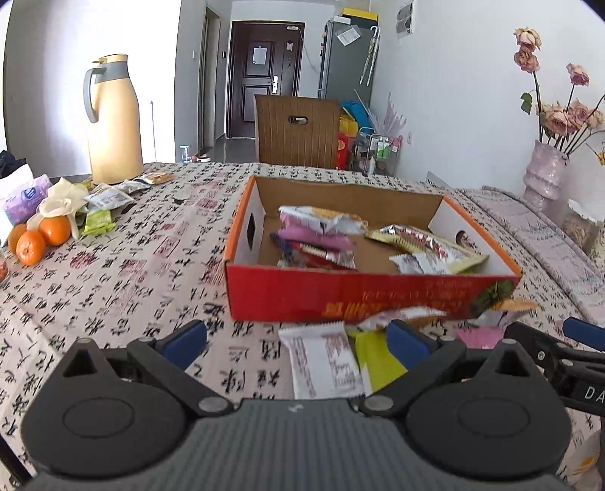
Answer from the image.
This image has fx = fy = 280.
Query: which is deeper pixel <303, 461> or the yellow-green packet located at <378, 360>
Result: The yellow-green packet located at <378, 360>, by depth.
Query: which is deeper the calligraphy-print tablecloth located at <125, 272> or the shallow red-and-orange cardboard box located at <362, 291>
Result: The calligraphy-print tablecloth, by depth.
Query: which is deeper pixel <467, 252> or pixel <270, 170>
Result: Pixel <270, 170>, by depth.
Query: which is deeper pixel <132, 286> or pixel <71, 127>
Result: Pixel <71, 127>, by depth.
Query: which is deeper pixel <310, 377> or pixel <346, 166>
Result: Pixel <346, 166>, by depth.
